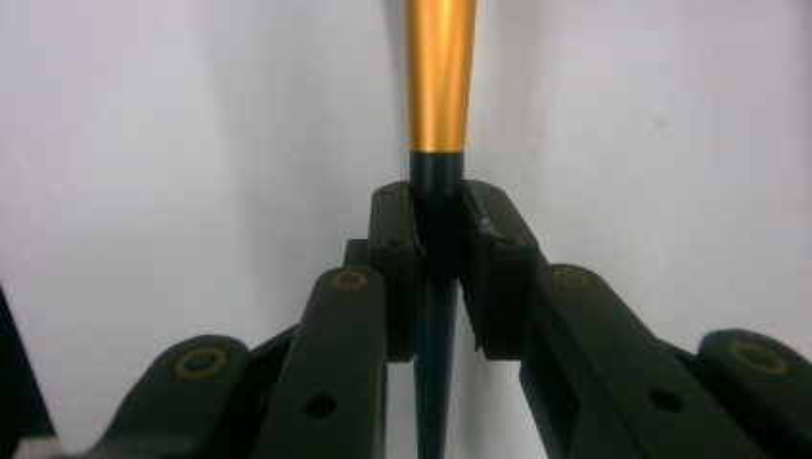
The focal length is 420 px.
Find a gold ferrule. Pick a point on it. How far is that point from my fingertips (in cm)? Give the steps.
Where the fingertips would meet: pixel (437, 261), depth ≈ 11.2 cm
Gold ferrule: pixel (431, 71), depth ≈ 7.8 cm
Ahead = object depth - fingertip depth = 7.8 - 11.2 = -3.4 cm
Right of the fingertips ≈ -0.4 cm
Down from the fingertips ≈ -3.8 cm
Total distance = sqrt(ahead^2 + right^2 + down^2) = sqrt((-3.4)^2 + (-0.4)^2 + (-3.8)^2) = 5.1 cm
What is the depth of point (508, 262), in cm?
7.7
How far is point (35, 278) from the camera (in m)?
0.149
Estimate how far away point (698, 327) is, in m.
0.122
